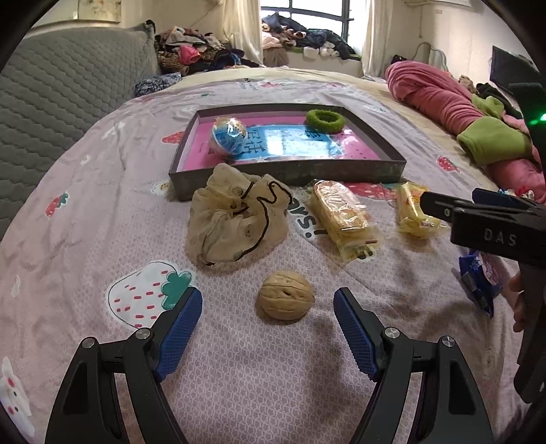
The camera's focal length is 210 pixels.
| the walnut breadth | 37 millimetres |
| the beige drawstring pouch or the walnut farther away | The beige drawstring pouch |
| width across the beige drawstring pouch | 86 millimetres |
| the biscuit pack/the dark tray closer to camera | The biscuit pack |
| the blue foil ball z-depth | 237 millimetres |
